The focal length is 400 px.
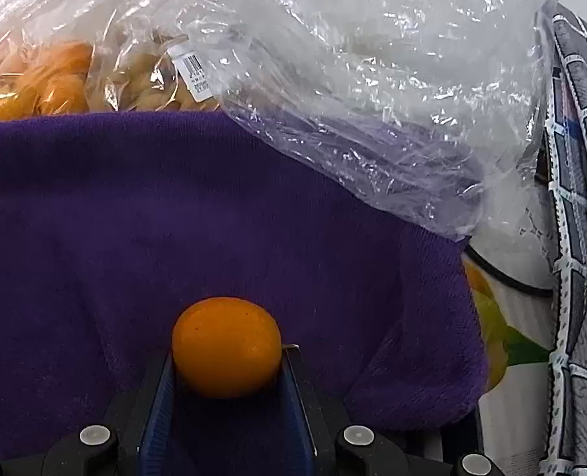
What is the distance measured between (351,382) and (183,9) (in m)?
0.193

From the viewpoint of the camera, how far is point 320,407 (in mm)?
87

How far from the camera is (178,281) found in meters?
0.145

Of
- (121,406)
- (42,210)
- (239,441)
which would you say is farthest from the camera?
(42,210)

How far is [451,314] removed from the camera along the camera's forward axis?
11.7 cm

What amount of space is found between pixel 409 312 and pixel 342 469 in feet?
0.224

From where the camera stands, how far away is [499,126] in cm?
15.1

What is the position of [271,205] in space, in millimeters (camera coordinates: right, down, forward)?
(-9, -13, 164)

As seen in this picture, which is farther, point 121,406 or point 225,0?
point 225,0

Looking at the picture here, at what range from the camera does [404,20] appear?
157 mm

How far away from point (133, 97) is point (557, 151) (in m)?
0.229

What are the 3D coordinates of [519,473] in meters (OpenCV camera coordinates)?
(0.092, 0.087, 0.115)

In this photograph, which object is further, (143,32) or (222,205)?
(143,32)

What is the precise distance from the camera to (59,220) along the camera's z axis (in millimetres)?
157

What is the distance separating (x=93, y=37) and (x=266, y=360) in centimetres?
23.4

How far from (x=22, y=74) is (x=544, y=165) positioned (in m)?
0.319

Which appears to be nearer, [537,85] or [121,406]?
[121,406]

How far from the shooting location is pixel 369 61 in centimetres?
16.9

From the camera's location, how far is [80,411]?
10.9 cm

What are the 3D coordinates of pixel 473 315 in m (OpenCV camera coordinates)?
(0.057, 0.023, 0.115)

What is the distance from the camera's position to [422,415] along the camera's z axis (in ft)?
0.336

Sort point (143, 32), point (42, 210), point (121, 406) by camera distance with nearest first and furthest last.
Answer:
point (121, 406) < point (42, 210) < point (143, 32)

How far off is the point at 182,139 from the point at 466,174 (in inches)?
4.61
